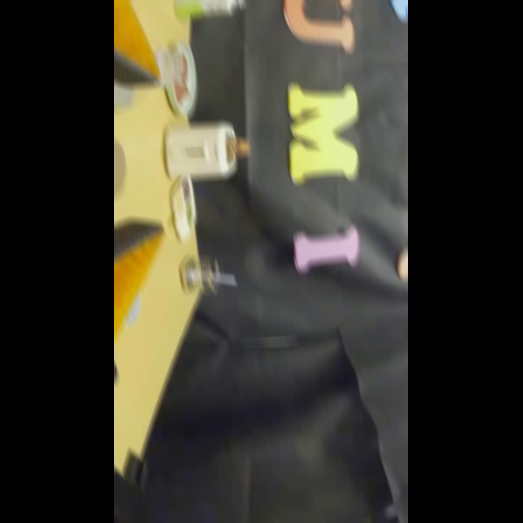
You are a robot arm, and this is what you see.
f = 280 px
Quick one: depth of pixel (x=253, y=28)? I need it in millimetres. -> 674 millimeters
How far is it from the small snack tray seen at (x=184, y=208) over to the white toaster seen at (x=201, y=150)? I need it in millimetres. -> 200 millimeters
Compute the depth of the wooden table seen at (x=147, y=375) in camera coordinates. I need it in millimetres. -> 530 millimeters
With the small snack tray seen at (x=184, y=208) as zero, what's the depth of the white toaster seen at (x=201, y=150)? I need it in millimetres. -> -146 millimeters
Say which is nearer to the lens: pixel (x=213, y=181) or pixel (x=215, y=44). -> pixel (x=215, y=44)
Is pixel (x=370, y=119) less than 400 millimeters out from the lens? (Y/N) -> N
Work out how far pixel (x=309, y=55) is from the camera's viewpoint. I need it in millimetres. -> 740 millimeters
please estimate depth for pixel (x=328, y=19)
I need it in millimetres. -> 665 millimeters
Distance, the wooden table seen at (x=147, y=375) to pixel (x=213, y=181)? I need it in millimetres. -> 705 millimeters
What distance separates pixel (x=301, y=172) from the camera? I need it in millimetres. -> 955 millimeters
